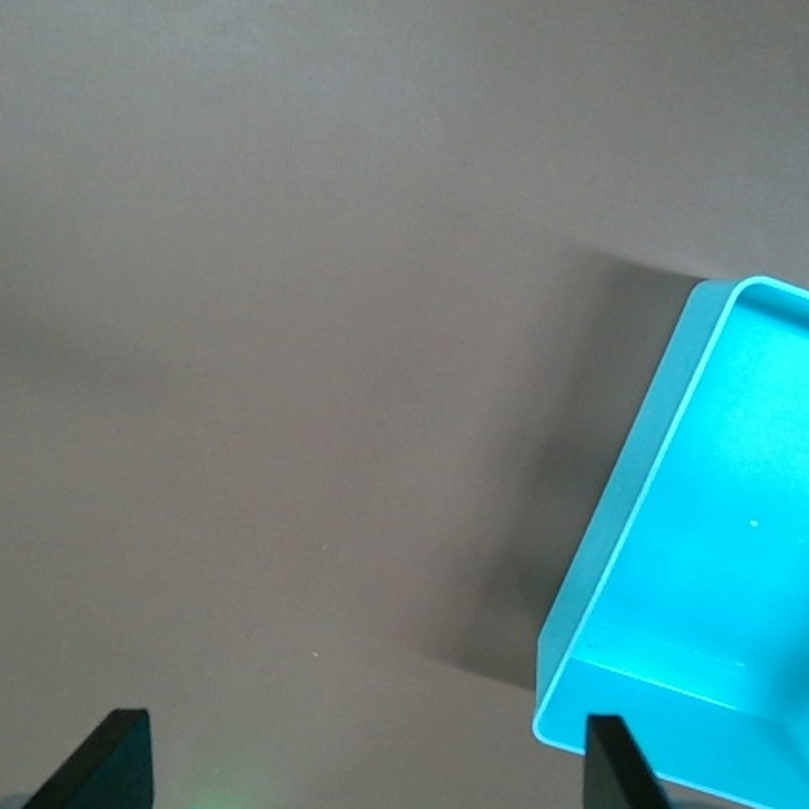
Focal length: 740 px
L/R of the bin seen at column 649, row 458 w.r.t. gripper - Right
tool tip to the bin seen at column 649, row 458 along axis - 280 mm
